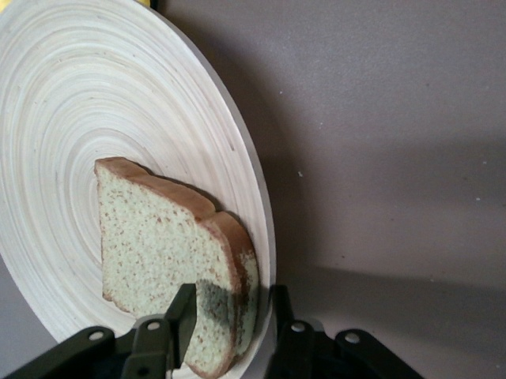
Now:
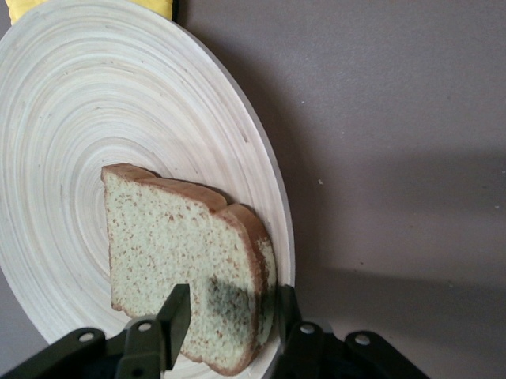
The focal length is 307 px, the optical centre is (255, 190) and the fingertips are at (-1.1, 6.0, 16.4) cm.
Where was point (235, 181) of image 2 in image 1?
[222, 186]
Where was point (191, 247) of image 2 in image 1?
[177, 252]
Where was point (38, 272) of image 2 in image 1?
[33, 254]
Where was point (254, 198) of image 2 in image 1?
[239, 207]
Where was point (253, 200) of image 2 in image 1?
[238, 208]
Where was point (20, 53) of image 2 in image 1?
[14, 36]
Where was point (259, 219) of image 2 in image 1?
[244, 228]
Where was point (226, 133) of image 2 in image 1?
[214, 138]
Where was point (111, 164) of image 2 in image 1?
[105, 157]
